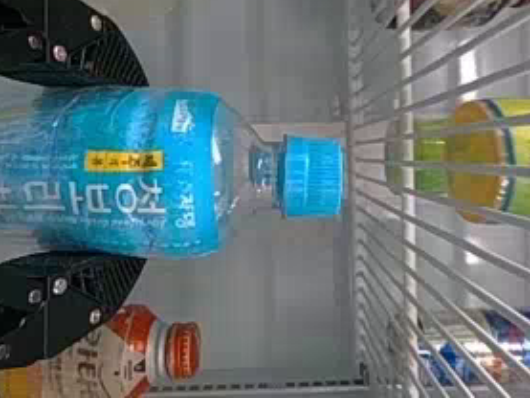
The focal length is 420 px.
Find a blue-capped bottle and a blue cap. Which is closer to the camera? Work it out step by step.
Blue-capped bottle: pixel (125, 171), depth: about 13.6 cm
Blue cap: pixel (310, 163), depth: about 15.9 cm
Depths: 13.6 < 15.9
Answer: blue-capped bottle
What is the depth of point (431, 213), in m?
0.46
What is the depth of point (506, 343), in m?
0.29
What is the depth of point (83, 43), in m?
0.14
